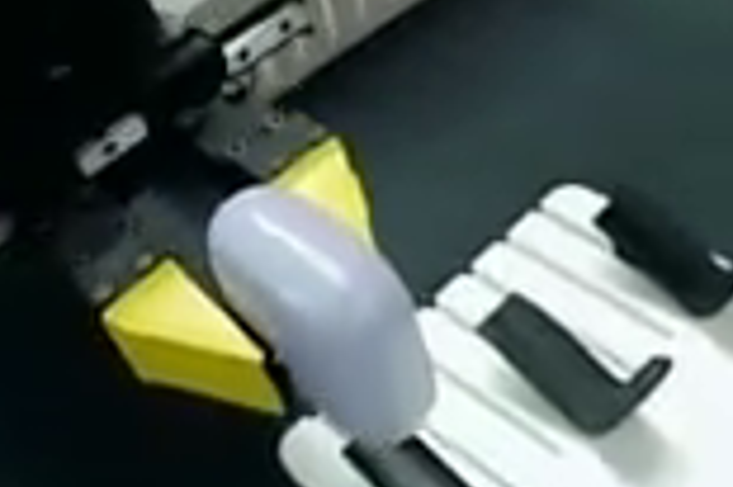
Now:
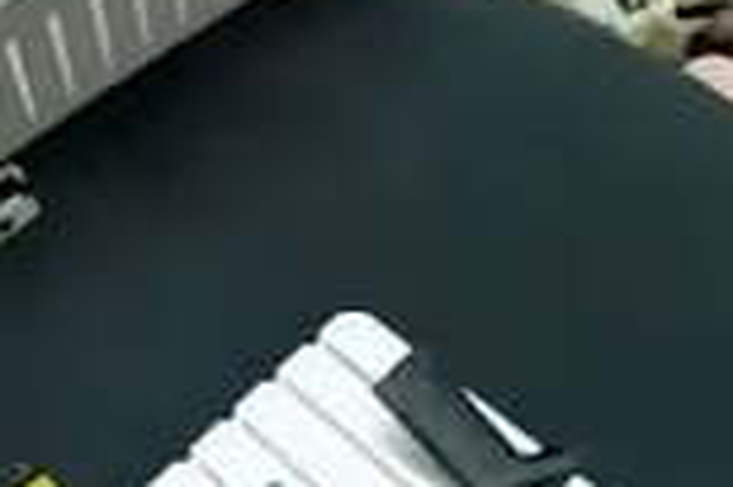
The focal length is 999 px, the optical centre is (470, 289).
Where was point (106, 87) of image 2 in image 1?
[334, 54]
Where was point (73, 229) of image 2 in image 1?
hidden
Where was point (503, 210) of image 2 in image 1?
[689, 107]
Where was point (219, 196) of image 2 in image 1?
[442, 119]
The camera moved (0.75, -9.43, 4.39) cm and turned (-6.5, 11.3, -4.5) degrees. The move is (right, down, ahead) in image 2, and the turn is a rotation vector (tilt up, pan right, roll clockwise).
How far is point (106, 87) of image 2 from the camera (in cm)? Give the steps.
Same point in image 1: (334, 54)
Lens distortion: too large to triangulate
Estimated depth ≈ 41.1 cm
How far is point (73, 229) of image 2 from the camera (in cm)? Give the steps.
Same point in image 1: hidden, so can't triangulate
Estimated depth ≈ 36.9 cm
